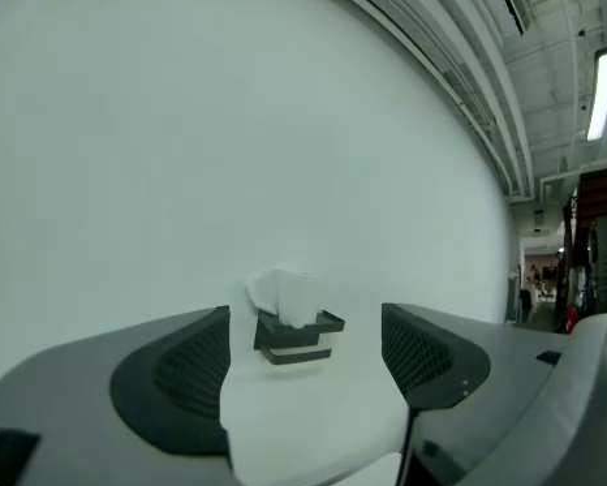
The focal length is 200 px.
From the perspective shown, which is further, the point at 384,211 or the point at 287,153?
the point at 384,211

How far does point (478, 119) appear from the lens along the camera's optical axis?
1.296 metres

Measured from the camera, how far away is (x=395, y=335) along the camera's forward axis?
0.254 feet

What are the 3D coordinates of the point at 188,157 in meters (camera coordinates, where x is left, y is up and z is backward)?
(0.240, 0.172, -0.349)

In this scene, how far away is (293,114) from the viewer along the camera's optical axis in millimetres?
466

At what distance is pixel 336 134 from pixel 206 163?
39.1 centimetres

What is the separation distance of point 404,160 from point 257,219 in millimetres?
669

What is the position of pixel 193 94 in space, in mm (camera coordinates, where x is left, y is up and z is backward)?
(256, 330, -339)

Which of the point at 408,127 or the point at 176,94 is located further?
the point at 408,127

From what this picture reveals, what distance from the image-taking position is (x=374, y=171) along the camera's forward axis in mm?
620

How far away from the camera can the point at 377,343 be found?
62.4 centimetres

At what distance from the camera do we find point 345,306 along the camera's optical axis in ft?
1.814

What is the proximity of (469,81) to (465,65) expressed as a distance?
181 millimetres

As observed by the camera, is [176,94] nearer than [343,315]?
Yes

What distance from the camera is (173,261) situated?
1.134ft

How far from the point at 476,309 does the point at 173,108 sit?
204.5 cm

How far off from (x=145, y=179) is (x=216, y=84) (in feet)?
0.928

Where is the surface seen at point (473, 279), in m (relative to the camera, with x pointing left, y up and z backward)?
(-1.226, -0.302, -1.166)

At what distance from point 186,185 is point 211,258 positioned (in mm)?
156

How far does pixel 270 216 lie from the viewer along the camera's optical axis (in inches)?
17.39

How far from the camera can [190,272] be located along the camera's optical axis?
362 mm

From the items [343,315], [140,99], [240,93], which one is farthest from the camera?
[343,315]

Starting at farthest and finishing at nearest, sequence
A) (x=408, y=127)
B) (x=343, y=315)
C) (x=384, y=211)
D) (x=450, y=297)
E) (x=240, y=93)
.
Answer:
(x=450, y=297)
(x=408, y=127)
(x=384, y=211)
(x=343, y=315)
(x=240, y=93)
